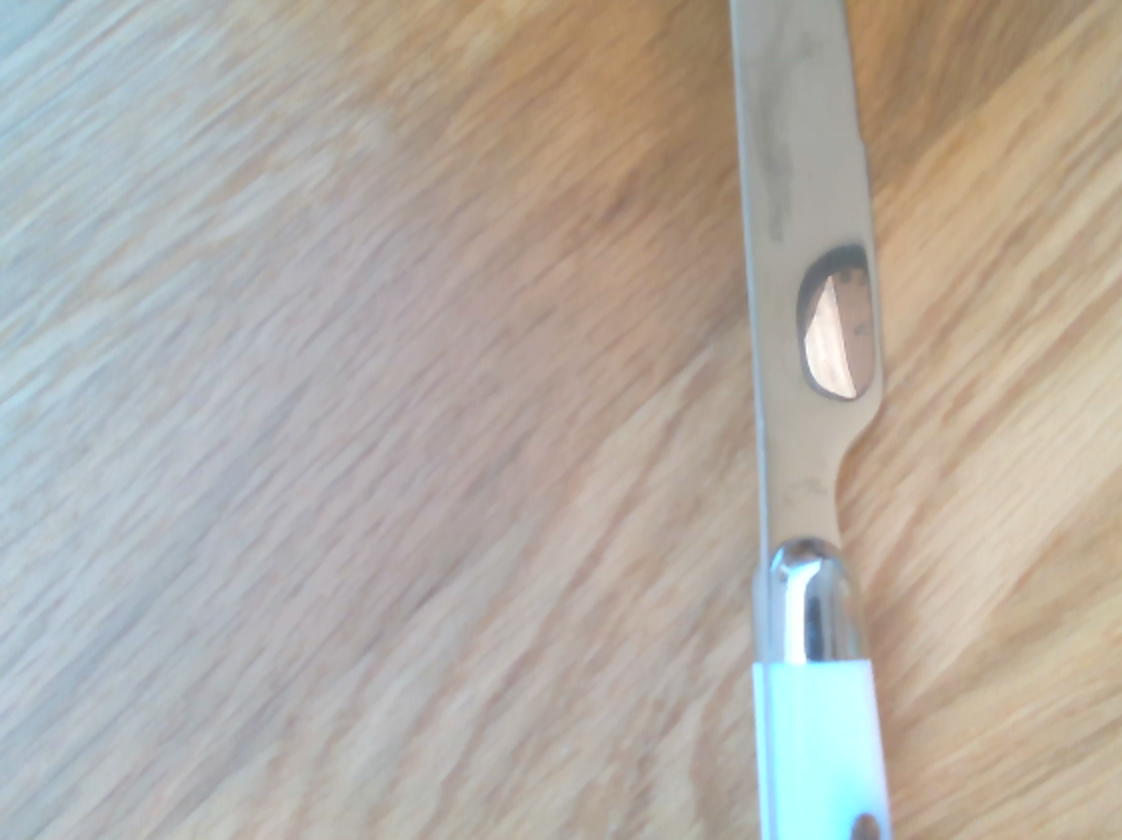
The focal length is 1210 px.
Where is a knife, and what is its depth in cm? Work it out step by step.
Pixel: (803, 159)
Edges: (754, 361), (880, 357)
Size in pixels = √((880 − 754)² + (361 − 357)²) = 126 px
Physical size ≈ 1.6 cm
Depth = focal length × physical size ÷ size in pixels = 1210 × 1.6 ÷ 126 = 15.4 cm
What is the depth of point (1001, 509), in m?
0.152
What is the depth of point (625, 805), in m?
0.144
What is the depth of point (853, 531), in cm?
15.1
